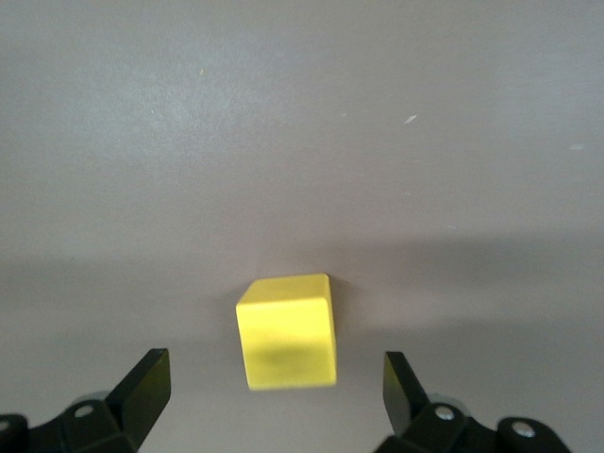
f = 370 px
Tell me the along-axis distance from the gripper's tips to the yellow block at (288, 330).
2.7cm

